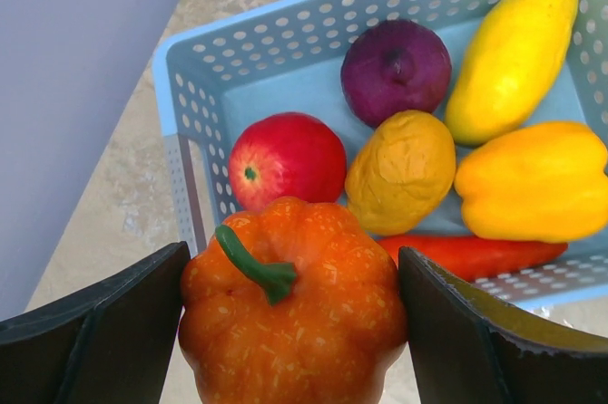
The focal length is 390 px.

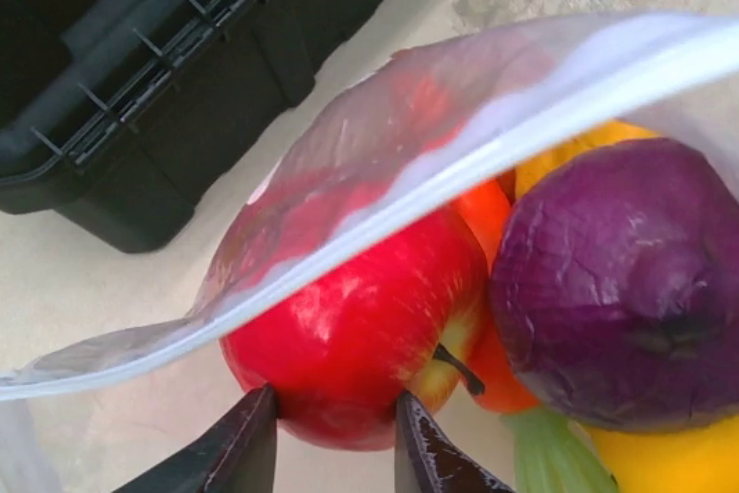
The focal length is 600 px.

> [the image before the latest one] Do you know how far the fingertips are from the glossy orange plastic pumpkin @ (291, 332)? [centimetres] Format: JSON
{"value_cm": 4.6}
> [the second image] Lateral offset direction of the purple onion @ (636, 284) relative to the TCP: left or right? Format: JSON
{"value": "right"}
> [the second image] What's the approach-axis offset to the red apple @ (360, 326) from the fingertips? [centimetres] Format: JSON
{"value_cm": 0.8}
